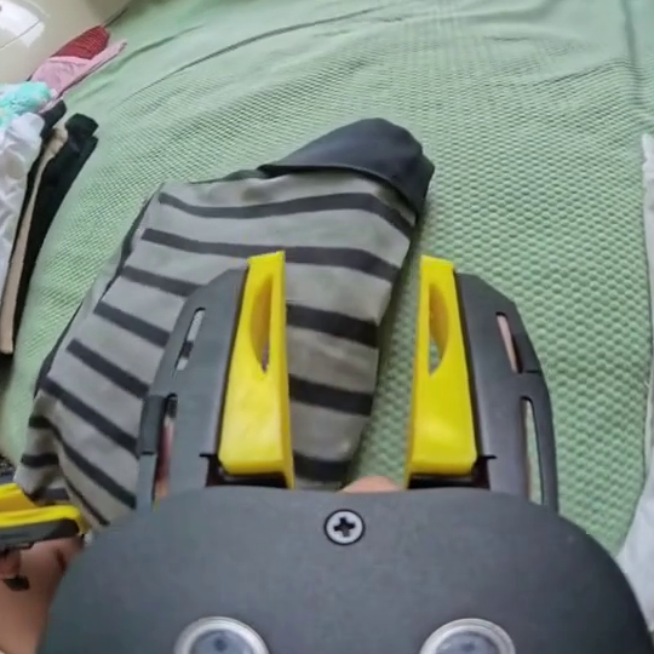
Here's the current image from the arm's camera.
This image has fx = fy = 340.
- nearer of pixel 618,274 and pixel 436,52: Pixel 618,274.
- pixel 224,151 range from camera: 12.3 inches.
- distant one of pixel 142,73, pixel 388,369: Pixel 142,73.
- depth reading for pixel 477,563: 1.7 inches.
- pixel 626,97 camera distance: 7.6 inches.
- measured distance pixel 626,97 to pixel 618,274: 8.6 inches.
